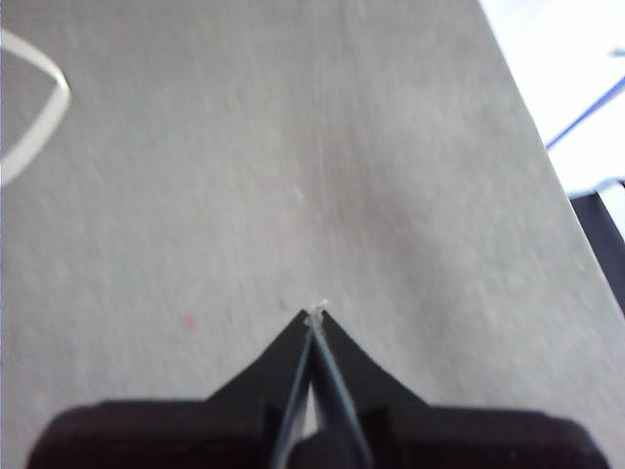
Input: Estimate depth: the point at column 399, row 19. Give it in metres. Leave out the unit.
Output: 0.602
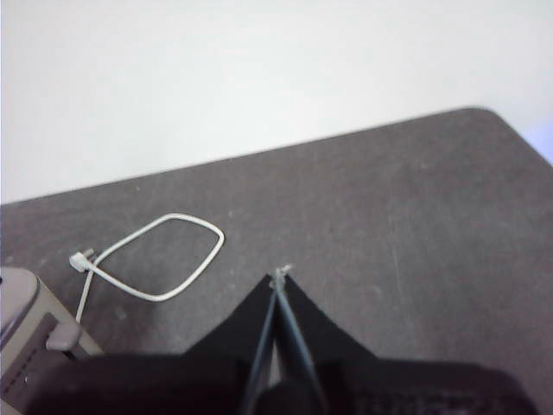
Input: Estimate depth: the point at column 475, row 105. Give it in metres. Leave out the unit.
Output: 0.813
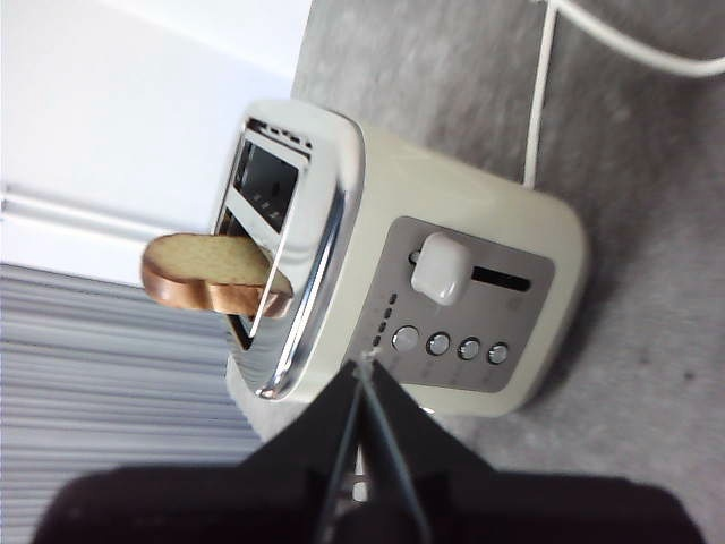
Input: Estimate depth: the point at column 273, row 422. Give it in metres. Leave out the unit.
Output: 0.698
